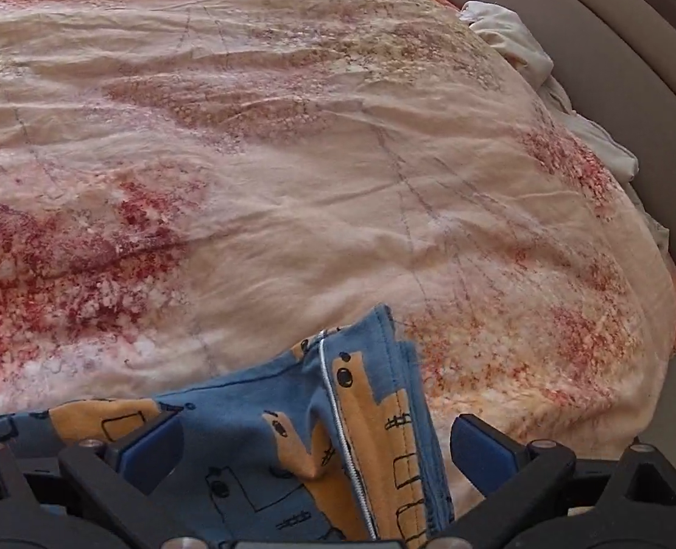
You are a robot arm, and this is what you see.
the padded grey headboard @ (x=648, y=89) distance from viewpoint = 95.5 centimeters
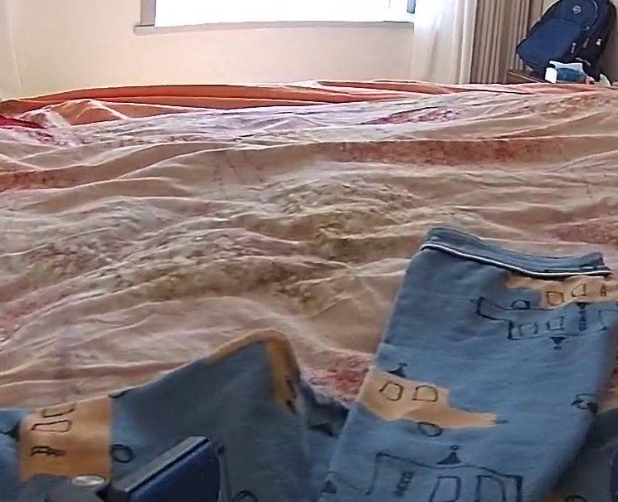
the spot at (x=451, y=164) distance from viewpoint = 60.7 centimeters
